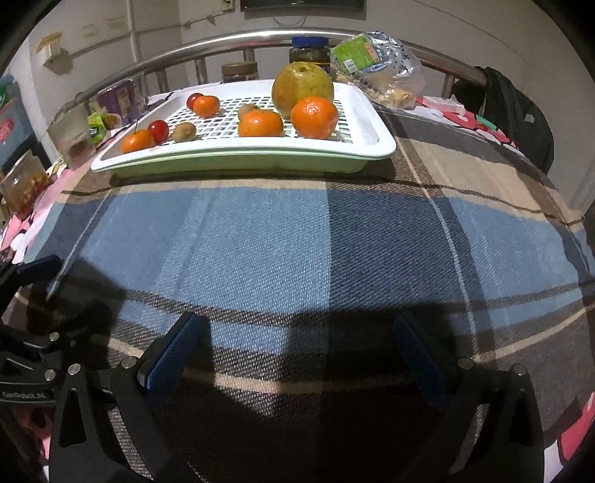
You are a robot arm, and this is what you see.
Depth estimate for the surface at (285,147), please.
148 millimeters

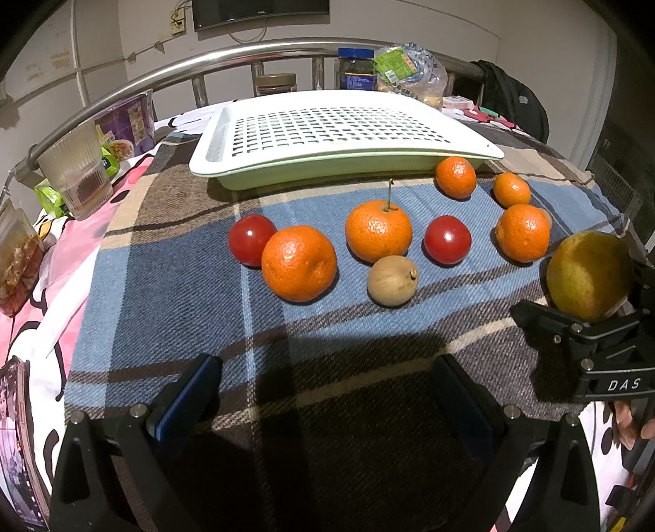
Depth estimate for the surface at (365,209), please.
137 millimeters

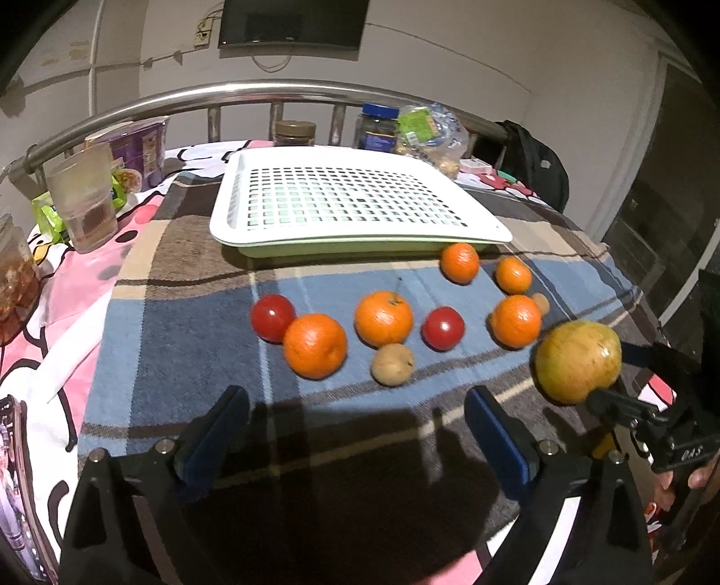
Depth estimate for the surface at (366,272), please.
239 millimeters

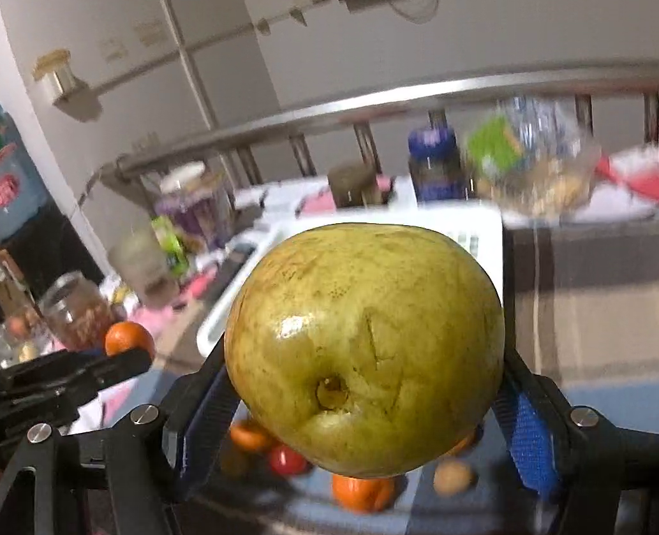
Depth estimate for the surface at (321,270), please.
73 millimeters

